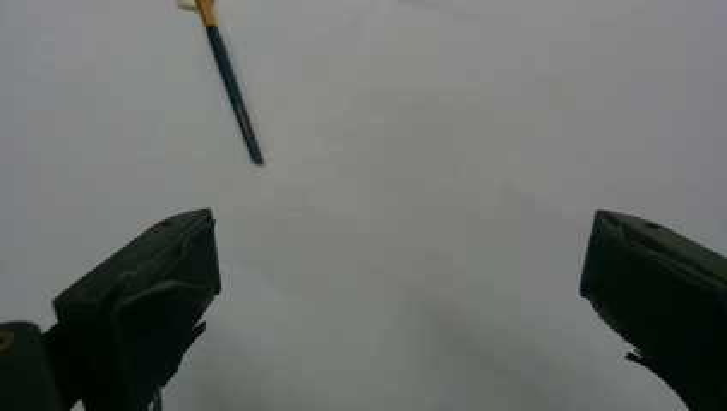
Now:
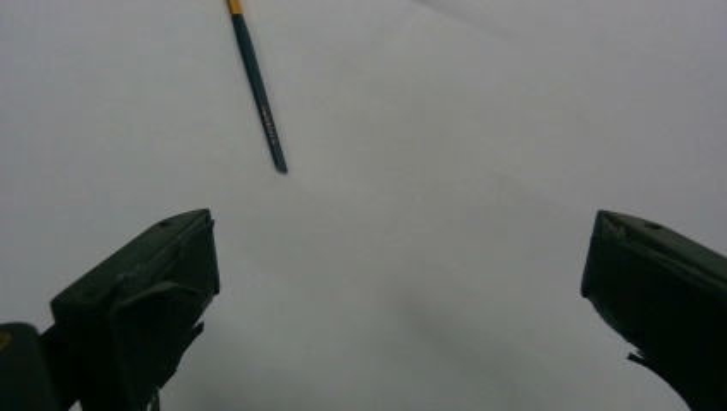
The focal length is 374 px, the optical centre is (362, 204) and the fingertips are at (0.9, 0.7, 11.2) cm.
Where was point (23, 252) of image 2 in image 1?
[21, 259]
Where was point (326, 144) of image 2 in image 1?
[301, 136]
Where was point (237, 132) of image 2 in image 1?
[215, 133]
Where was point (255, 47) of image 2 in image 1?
[229, 54]
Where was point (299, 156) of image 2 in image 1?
[275, 150]
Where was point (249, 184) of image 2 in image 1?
[229, 180]
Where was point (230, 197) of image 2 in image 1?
[213, 195]
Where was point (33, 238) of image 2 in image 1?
[30, 245]
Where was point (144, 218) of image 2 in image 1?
[132, 221]
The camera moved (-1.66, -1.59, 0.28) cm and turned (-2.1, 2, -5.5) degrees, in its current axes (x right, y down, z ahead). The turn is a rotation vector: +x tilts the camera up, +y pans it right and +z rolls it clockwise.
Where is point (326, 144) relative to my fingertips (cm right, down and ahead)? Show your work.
Match in image 1: (301, 136)
Lens distortion: small
With the camera's turn undone = (301, 136) rotated by (2.1, -2, 5.5) degrees = (295, 115)
Disparity in x = 295 - 326 = -31 px
Pixels from centre = 295 - 362 = -67 px
Depth = (focal length · move right - pixels from centre · move ahead) / disparity = (374 · (-1.66) - (-67) · 0.28) / (-31) = (-620.84 - (-18.76)) / (-31) = -602.08 / (-31) = 19.4 cm
Right of the camera = (x - centre x) · depth / focal length = (326 - 362) · 19.4 / 374 = -1.9 cm
Down from the camera = (y - centre y) · depth / focal length = (144 - 204) · 19.4 / 374 = -3.1 cm
From the fingertips = (right, down, depth) - fingertips = (-1.9, -3.1, 19.4) - (0.9, 0.7, 11.2) = (-2.8, -3.8, 8.2) cm
Between the fingers? no
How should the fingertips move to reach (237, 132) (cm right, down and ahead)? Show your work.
Match in image 1: (215, 133)
Lens distortion: small
With the camera's turn undone = (215, 133) rotated by (2.1, -2, 5.5) degrees = (207, 103)
Disparity in x = 207 - 237 = -30 px
Pixels from centre = 207 - 362 = -155 px
Depth = (focal length · move right - pixels from centre · move ahead) / disparity = (374 · (-1.66) - (-155) · 0.28) / (-30) = (-620.84 - (-43.4)) / (-30) = -577.44 / (-30) = 19.2 cm
Right of the camera = (x - centre x) · depth / focal length = (237 - 362) · 19.2 / 374 = -6.4 cm
Down from the camera = (y - centre y) · depth / focal length = (132 - 204) · 19.2 / 374 = -3.7 cm
From the fingertips = (right, down, depth) - fingertips = (-6.4, -3.7, 19.2) - (0.9, 0.7, 11.2) = (-7.3, -4.4, 8.0) cm
Between the fingers? no
